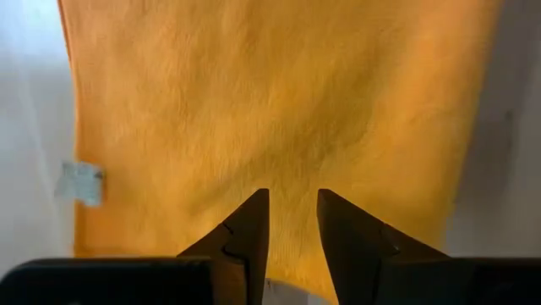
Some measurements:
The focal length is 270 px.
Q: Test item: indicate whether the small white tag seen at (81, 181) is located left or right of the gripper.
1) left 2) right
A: 1
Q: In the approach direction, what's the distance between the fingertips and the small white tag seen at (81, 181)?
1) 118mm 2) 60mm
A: 2
